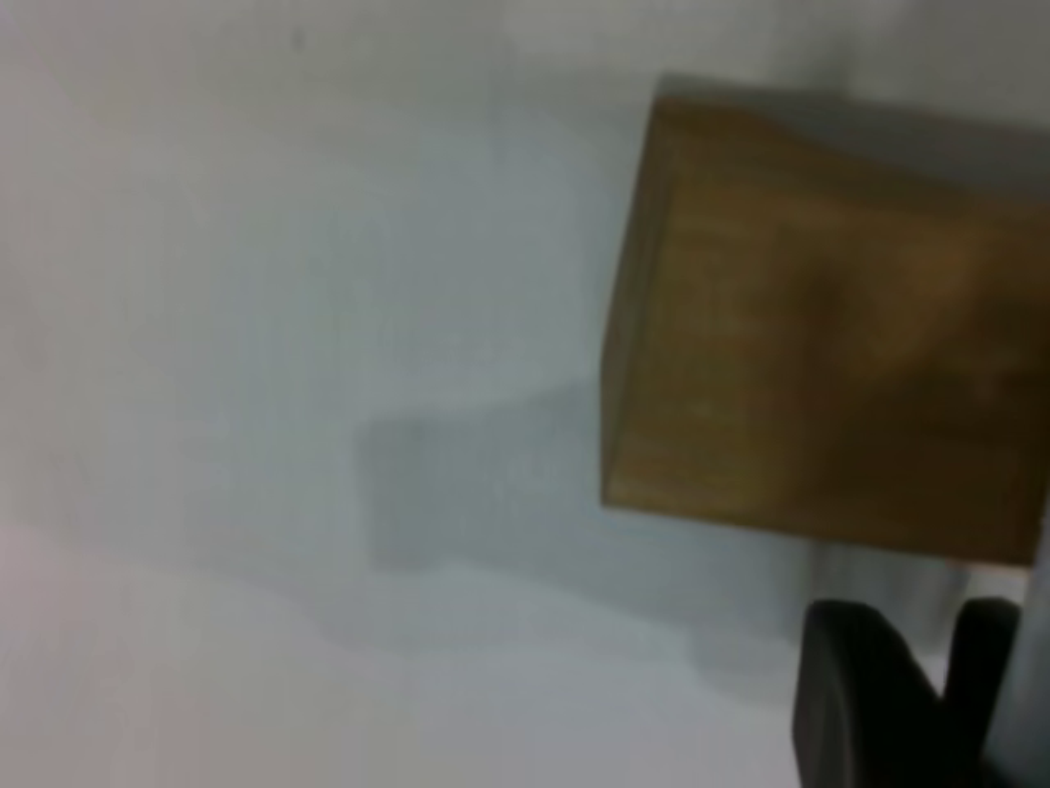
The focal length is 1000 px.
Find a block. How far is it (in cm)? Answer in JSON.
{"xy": [819, 329], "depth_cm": 10.0}
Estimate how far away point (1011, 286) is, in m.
0.098
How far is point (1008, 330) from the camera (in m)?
0.099
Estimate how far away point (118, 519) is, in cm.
15.6
